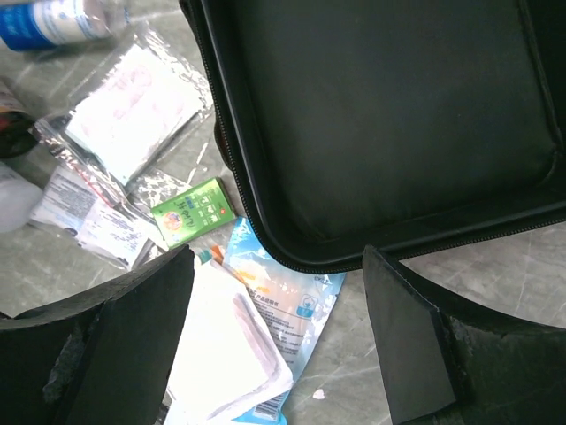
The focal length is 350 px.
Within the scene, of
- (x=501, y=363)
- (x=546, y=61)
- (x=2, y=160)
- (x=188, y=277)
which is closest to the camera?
(x=501, y=363)

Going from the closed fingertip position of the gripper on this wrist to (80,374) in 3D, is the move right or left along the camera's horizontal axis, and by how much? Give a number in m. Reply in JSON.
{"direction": "left", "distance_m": 0.037}

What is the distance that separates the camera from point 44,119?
28.2 centimetres

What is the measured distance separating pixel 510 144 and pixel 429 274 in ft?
0.370

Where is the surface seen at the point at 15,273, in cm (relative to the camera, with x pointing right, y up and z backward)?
(-23.9, -5.4, -29.9)

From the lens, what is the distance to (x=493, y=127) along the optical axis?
0.830ft

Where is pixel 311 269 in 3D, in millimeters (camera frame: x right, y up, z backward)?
(12, -32, -189)

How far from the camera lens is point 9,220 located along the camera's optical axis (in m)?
0.283

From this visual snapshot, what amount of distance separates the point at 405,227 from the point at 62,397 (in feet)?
0.673

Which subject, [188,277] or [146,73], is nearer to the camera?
[188,277]

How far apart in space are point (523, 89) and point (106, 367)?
0.300 metres

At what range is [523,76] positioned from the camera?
0.821 feet

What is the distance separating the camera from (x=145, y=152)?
0.272 m

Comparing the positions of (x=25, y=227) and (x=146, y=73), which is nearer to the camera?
(x=146, y=73)

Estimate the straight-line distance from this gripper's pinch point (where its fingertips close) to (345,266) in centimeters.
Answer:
5.3

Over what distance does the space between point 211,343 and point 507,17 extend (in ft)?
1.067

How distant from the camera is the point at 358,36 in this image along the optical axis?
0.853ft

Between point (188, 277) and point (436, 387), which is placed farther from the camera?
point (188, 277)

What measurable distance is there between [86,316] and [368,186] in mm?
218

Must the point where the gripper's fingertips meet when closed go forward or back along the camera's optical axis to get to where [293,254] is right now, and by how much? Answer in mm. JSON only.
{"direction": "forward", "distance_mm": 45}

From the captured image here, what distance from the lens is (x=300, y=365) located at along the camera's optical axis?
0.871 ft

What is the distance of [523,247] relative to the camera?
26.0 cm

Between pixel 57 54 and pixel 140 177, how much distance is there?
0.127 meters

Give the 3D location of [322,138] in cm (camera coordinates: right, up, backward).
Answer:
(2.4, 5.5, -26.5)

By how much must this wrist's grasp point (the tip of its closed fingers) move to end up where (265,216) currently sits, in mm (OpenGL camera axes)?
(-9, 15, -48)

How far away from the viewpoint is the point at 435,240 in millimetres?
182

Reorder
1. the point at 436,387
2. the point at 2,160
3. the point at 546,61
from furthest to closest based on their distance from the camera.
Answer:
1. the point at 2,160
2. the point at 546,61
3. the point at 436,387
